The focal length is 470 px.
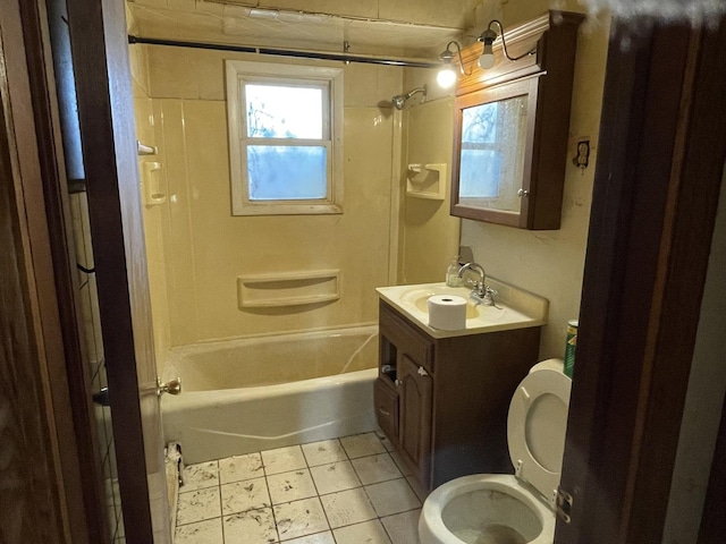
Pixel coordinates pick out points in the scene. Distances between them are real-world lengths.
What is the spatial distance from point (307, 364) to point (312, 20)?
6.78ft

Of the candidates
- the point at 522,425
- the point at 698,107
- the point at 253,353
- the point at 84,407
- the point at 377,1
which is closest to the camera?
the point at 698,107

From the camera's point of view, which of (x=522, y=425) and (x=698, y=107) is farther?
(x=522, y=425)

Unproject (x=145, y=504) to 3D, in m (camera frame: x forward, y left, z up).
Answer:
(0.88, 0.41, -0.44)

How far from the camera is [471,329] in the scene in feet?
5.99

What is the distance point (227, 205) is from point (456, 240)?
141 centimetres

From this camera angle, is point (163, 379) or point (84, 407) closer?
point (84, 407)

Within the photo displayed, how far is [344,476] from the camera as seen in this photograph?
2266mm

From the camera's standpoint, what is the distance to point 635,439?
696 millimetres

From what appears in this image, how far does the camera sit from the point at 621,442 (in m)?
0.72

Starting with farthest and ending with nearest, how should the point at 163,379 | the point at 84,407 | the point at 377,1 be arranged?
the point at 163,379 → the point at 377,1 → the point at 84,407

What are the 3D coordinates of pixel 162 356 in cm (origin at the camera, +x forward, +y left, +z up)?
(267, 114, -48)

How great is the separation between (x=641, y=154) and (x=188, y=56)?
2636mm

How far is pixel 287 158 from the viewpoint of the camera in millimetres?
3020

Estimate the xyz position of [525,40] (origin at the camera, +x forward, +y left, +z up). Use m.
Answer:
(1.71, -0.59, 0.84)

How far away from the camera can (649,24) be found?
61cm

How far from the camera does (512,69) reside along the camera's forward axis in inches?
71.4

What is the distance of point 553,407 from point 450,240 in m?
1.22

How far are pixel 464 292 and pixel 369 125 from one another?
1386mm

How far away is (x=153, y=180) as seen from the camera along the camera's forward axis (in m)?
2.43

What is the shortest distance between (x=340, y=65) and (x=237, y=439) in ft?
7.41

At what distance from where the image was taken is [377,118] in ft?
10.1
